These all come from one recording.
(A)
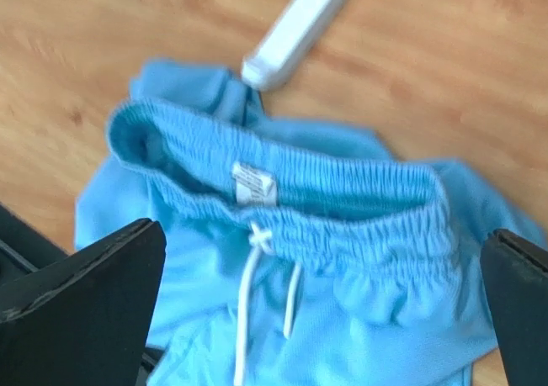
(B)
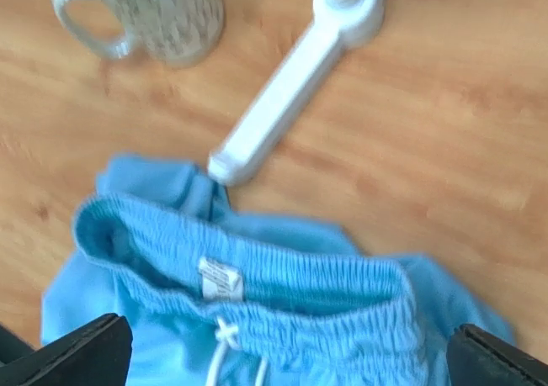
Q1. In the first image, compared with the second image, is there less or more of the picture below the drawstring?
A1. more

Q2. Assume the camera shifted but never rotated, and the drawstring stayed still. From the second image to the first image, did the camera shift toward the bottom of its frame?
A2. yes

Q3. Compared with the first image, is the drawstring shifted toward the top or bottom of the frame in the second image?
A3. bottom

